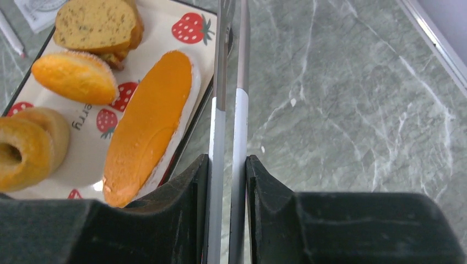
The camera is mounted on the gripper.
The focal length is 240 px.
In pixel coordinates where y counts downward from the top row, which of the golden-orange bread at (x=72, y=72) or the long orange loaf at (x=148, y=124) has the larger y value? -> The long orange loaf
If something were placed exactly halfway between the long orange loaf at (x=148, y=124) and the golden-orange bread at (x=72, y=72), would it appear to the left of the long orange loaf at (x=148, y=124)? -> Yes
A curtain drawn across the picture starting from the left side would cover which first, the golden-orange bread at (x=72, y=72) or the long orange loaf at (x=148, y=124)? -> The golden-orange bread
